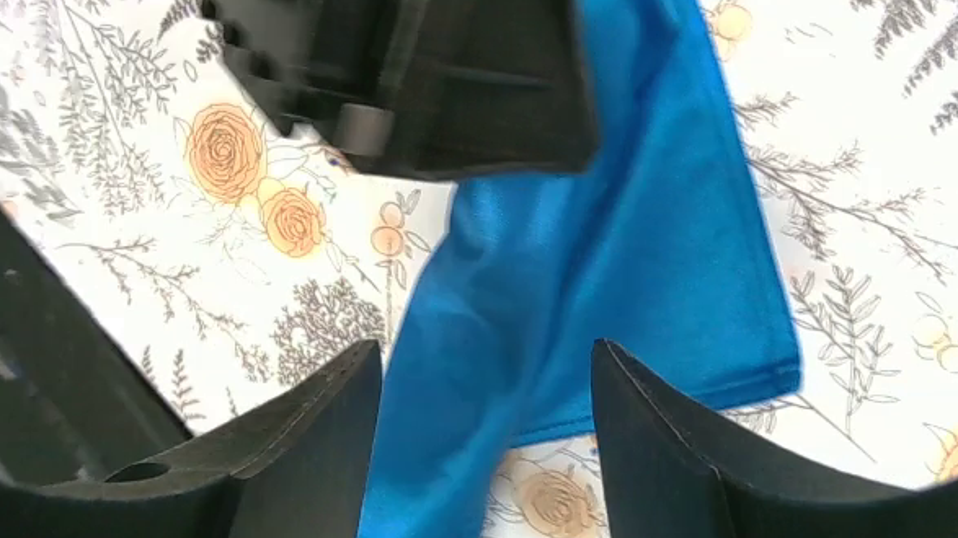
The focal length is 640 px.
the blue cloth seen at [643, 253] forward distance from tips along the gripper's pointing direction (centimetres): 5.4
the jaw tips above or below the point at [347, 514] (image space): above
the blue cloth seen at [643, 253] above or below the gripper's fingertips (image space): above
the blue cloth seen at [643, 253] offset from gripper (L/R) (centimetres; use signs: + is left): -5.0
